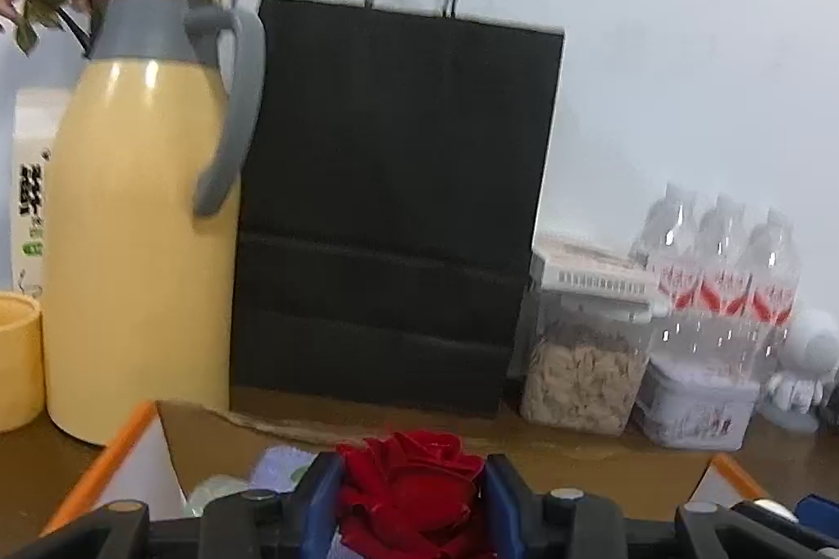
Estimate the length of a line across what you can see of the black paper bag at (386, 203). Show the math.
Physical size ~ 32.5 cm
Edge pixels: (359, 403), (413, 11)
Apparent size = sqrt((413 - 359)**2 + (403 - 11)**2) = 396 px
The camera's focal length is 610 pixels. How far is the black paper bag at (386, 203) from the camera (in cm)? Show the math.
Depth = focal length * physical size / apparent size = 610 * 32.5 / 396 = 50.1 cm
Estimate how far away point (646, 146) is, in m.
0.57
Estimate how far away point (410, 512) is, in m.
0.14
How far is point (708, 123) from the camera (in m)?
0.56
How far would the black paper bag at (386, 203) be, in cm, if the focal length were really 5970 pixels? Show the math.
Depth = focal length * physical size / apparent size = 5970 * 32.5 / 396 = 490.0 cm
